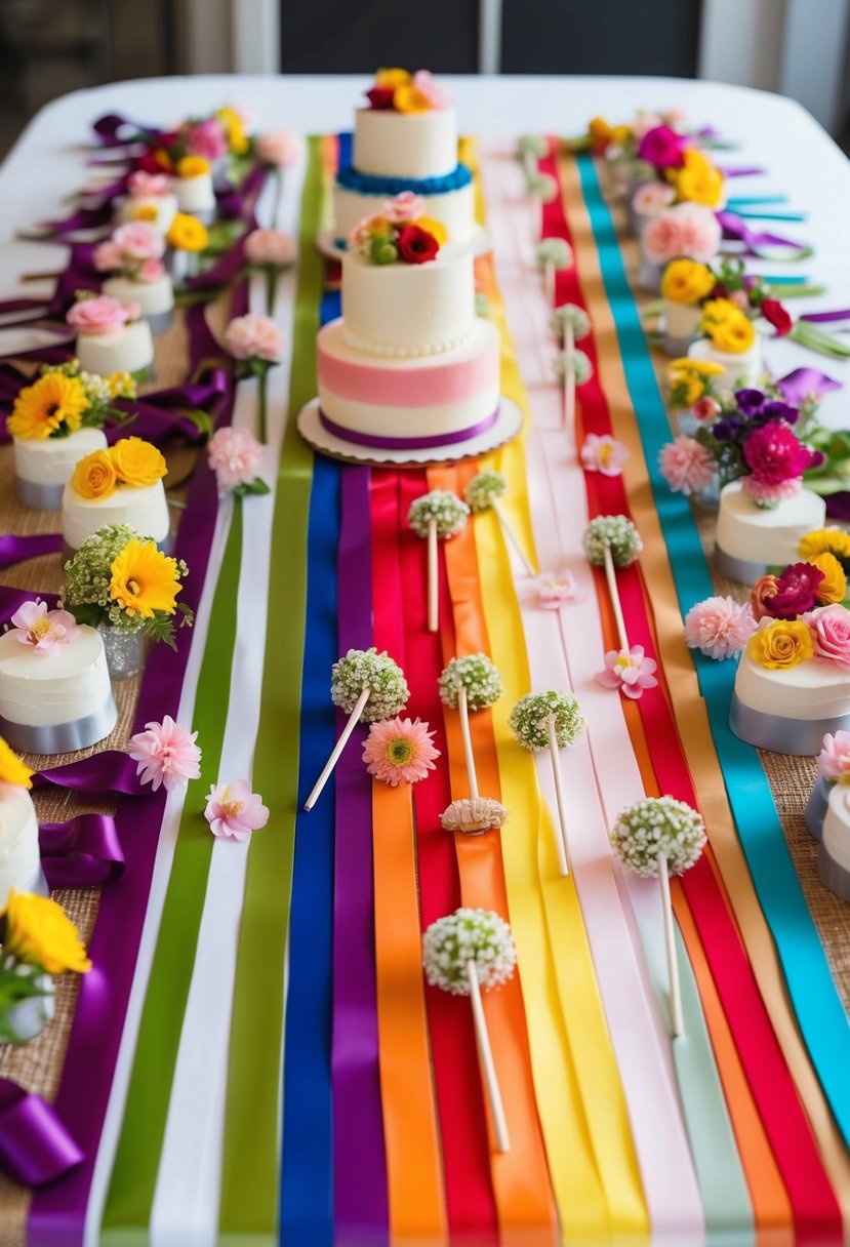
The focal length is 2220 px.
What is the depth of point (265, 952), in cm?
116.0
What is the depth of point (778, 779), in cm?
128.3
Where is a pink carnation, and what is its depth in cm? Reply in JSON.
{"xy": [166, 755], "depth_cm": 126.7}
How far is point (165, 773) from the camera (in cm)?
126.5
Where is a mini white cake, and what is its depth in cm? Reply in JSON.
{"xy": [762, 531], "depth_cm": 144.7}
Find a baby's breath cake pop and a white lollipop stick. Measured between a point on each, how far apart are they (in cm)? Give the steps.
Baby's breath cake pop: pixel (660, 857), depth ≈ 117.7 cm
White lollipop stick: pixel (489, 1063), depth ≈ 108.2 cm
Gap across the image ≈ 13.1 cm
Depth gap = 117.7 - 108.2 = 9.5 cm
Distance = √(gap across the image² + depth gap²) = √(13.1² + 9.5²) = 16.2 cm
